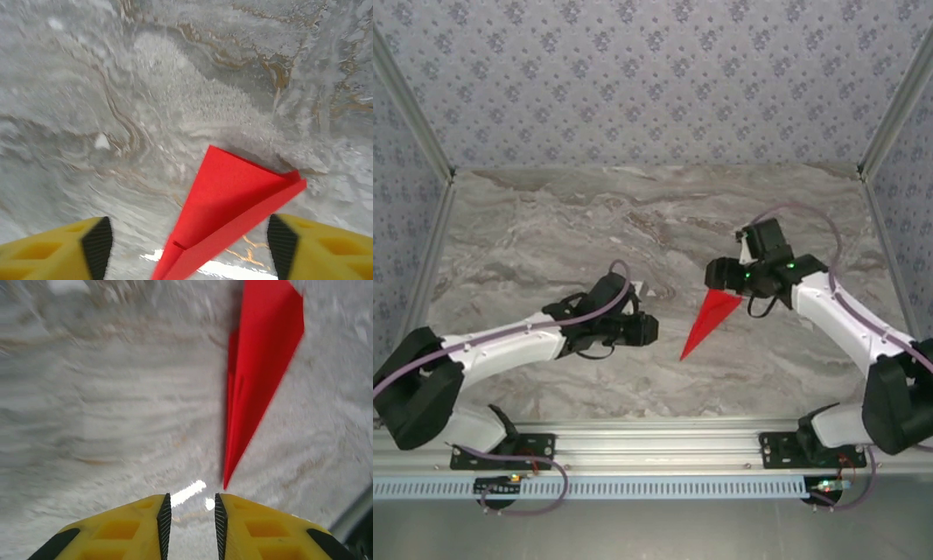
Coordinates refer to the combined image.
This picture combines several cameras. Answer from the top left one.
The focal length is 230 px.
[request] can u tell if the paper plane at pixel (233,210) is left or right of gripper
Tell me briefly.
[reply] For the paper plane at pixel (233,210), it's right.
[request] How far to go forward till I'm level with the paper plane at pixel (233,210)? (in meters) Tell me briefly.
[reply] 0.077 m more.
